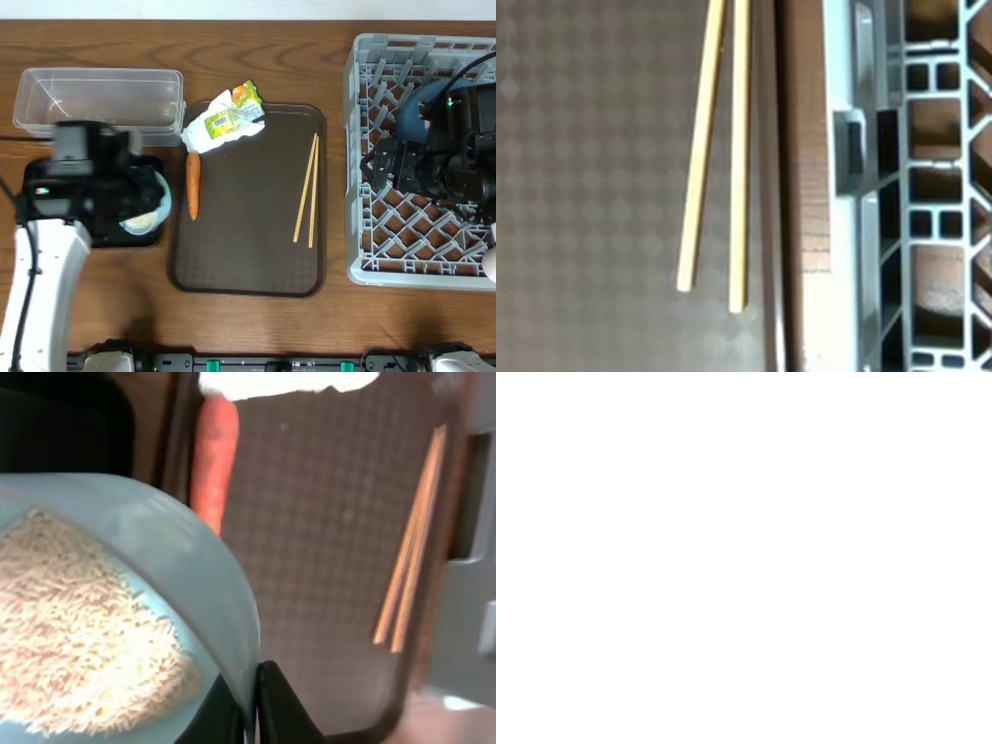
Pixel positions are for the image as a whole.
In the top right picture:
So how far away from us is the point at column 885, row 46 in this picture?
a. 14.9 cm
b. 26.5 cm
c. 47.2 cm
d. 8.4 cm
b.
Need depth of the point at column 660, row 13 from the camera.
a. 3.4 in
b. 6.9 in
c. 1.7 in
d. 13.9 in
d.
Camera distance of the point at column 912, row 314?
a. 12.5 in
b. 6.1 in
a.
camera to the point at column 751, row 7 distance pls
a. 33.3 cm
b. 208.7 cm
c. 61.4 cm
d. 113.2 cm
a.
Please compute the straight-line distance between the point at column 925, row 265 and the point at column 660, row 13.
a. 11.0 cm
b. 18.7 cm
b.
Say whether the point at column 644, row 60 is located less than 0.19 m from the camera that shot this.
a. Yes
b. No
b.
